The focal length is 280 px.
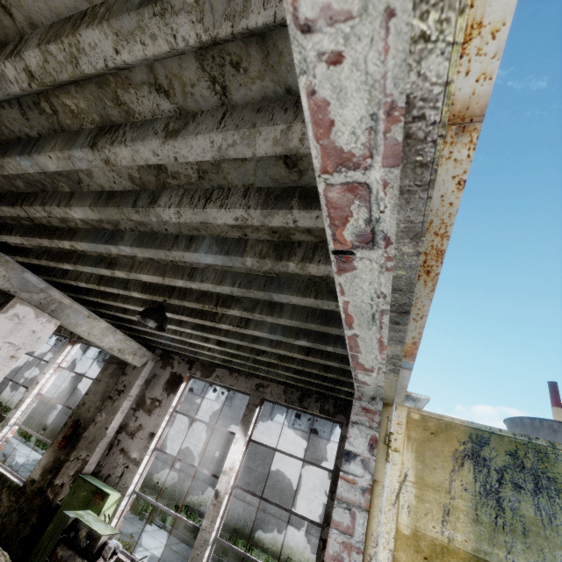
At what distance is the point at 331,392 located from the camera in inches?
201

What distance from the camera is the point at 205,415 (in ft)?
53.0

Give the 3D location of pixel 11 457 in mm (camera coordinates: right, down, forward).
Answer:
(-10820, 7114, 11297)

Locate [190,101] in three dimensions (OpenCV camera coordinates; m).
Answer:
(-0.52, -1.02, 1.60)

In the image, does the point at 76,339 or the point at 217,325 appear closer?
the point at 217,325

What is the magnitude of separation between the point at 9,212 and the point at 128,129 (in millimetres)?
2589

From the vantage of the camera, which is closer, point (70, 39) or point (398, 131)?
point (398, 131)

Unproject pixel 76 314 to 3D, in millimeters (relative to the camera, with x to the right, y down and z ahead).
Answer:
(-3809, 631, 5242)

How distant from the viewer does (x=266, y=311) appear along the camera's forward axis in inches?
129

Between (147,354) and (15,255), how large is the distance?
329 cm

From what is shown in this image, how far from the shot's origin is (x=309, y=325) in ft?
10.1

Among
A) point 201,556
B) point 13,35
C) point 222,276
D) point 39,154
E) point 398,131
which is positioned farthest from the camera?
point 201,556

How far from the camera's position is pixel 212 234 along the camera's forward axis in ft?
8.45

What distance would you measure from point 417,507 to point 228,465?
4381 millimetres

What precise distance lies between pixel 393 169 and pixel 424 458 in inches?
82.9

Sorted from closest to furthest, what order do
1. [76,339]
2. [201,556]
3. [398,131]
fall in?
[398,131] → [201,556] → [76,339]

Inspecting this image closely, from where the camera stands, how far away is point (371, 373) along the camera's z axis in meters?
1.97

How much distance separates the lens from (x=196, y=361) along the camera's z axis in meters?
6.81

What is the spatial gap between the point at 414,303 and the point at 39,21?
3.36 m

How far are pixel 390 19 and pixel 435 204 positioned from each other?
63.2 inches

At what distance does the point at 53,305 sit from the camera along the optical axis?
4.89 m

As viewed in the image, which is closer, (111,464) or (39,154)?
(39,154)

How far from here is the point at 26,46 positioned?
1518 mm
